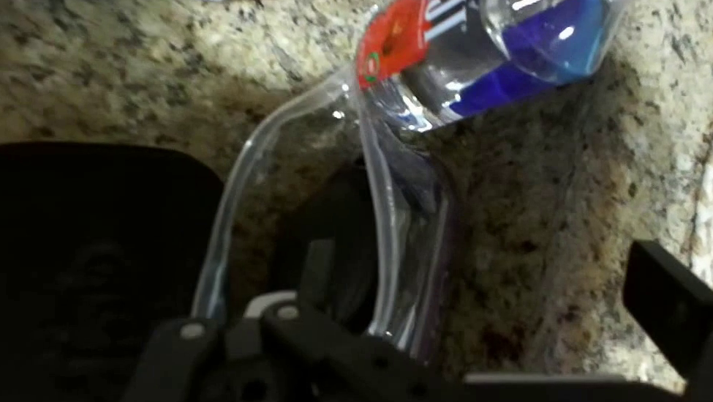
quick q: the surface at column 161, row 320 farther from cam than the surface at column 401, row 82? (yes/no) no
Can you measure the bottle seen at column 493, row 35 to the black case seen at column 74, row 237? A rough figure will do. approximately 17 cm
Find the distance between the bottle seen at column 493, row 35 and the camera. A rough figure will do. approximately 21 cm
What's the distance to the black case seen at column 74, row 237 from the camera position? A rough figure will do. approximately 19 cm
Determine whether the surface at column 107, row 318 or the surface at column 214, row 146 is closer to the camera. the surface at column 107, row 318
Of the surface at column 43, row 52 and the surface at column 30, row 235, which lies nearer to the camera? the surface at column 30, row 235
the surface at column 288, row 72 further than 12 cm from cam
(yes/no) yes
Distance of the surface at column 214, row 146 relative to the surface at column 30, row 235? A rough figure will do. approximately 10 cm
